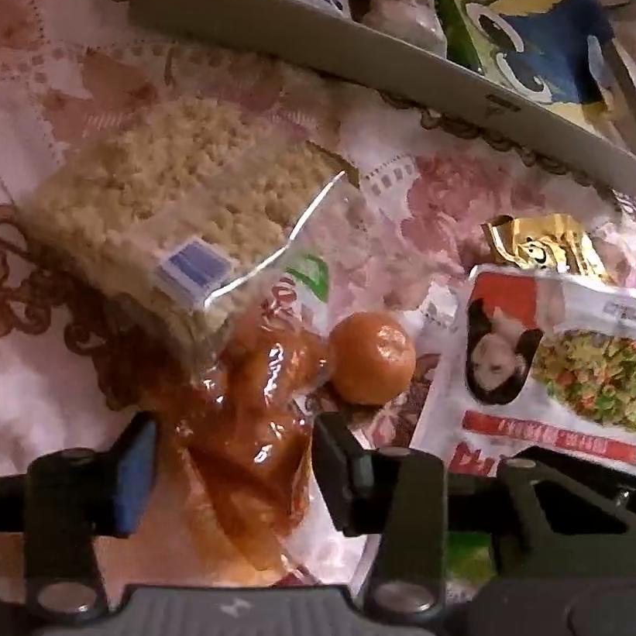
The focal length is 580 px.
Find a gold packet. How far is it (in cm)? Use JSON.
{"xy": [541, 241], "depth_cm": 26.4}
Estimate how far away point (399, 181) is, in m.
0.25
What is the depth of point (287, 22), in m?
0.23
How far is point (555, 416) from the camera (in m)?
0.17
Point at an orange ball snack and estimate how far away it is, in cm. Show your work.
Position in the image: (369, 346)
Edges: (372, 312), (372, 404)
Size in pixels = 404 - 312 = 92 px
Physical size ≈ 3.3 cm
Depth = focal length × physical size / size in pixels = 580 × 3.3 / 92 = 20.8 cm
